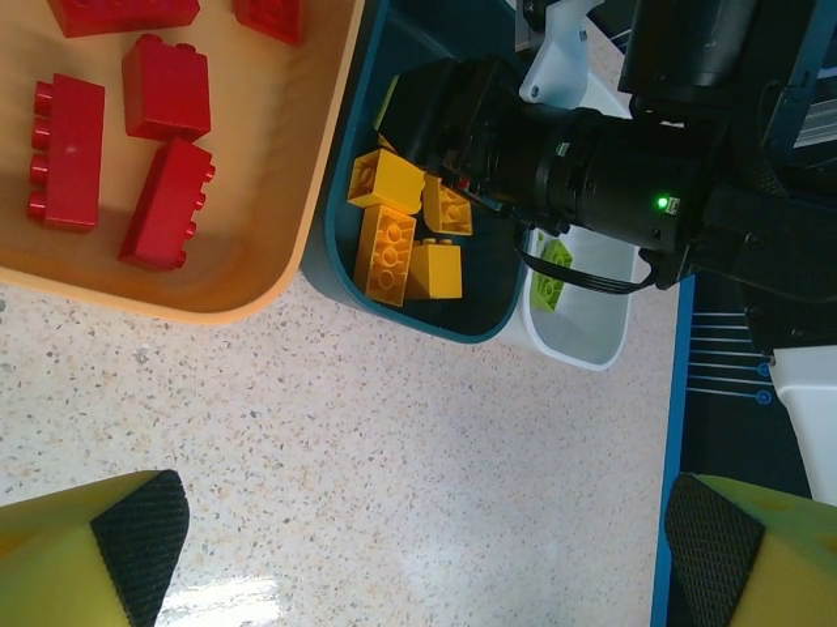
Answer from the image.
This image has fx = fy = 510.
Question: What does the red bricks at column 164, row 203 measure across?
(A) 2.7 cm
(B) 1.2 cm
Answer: (A)

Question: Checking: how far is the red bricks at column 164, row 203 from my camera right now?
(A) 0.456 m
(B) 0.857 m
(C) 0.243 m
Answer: (C)

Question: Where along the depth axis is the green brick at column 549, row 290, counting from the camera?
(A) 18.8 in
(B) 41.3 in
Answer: (A)

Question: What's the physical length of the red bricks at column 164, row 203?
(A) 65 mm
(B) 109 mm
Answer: (A)

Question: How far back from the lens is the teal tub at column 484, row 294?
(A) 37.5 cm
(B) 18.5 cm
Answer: (A)

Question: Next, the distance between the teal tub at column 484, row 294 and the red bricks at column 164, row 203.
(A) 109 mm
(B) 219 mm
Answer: (B)

